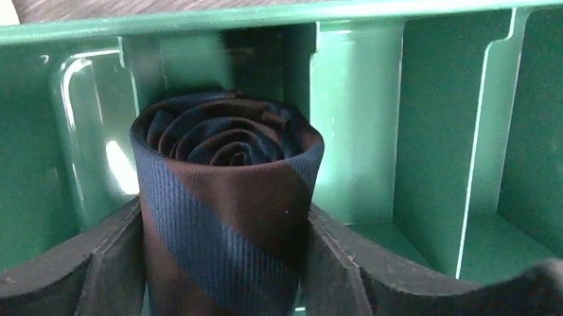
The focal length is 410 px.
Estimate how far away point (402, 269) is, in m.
0.081
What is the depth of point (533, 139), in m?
0.198
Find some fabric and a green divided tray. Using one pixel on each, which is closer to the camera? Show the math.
Fabric: pixel (227, 148), depth ≈ 12.1 cm
Green divided tray: pixel (458, 89), depth ≈ 15.8 cm
Compare the depths: 12.1 < 15.8
Closer: fabric
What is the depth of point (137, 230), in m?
0.122
